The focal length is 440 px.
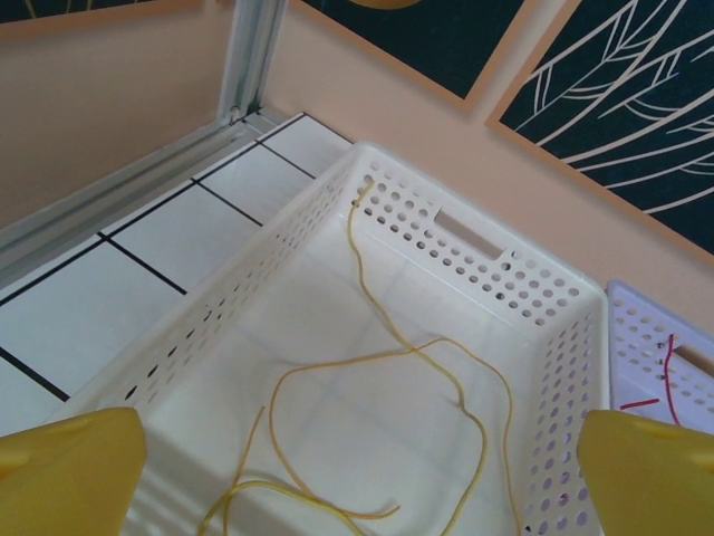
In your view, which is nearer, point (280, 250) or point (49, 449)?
point (49, 449)

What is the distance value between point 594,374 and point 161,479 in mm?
291

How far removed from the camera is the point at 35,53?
0.950 feet

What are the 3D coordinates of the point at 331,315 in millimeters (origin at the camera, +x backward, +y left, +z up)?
(-355, 18, -36)

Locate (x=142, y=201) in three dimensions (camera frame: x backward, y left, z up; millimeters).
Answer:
(-361, 175, 57)

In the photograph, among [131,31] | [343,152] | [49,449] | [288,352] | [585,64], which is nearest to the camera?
[49,449]

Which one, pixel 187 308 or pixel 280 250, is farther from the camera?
pixel 280 250

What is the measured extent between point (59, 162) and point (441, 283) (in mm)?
342

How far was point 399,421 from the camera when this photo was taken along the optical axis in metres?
0.316

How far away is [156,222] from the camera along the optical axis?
0.352 meters

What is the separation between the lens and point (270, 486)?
0.835 feet

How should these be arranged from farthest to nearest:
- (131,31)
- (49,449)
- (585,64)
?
(585,64) > (131,31) > (49,449)

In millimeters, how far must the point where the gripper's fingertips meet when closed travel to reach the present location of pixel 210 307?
181

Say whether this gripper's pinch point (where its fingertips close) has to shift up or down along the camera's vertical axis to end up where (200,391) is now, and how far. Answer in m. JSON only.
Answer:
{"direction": "down", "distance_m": 0.042}

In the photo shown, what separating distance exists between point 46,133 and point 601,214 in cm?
51.1

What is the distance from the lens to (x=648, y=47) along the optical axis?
1.215 ft

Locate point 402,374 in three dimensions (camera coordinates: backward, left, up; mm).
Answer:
(-342, -37, -81)

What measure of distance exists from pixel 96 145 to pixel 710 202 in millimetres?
563

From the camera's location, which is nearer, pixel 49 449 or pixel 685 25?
pixel 49 449

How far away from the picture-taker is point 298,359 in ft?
1.044

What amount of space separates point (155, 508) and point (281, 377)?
10.5 centimetres

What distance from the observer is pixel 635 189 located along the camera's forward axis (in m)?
0.436

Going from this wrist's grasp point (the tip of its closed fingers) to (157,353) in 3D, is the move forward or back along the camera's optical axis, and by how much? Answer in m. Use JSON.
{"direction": "forward", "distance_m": 0.126}

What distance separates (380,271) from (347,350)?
9.4 cm

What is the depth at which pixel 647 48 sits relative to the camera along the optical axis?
37.1 centimetres

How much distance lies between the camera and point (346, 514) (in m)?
0.262

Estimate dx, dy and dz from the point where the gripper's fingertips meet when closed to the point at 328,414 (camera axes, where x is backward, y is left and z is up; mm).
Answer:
(-206, 19, -64)
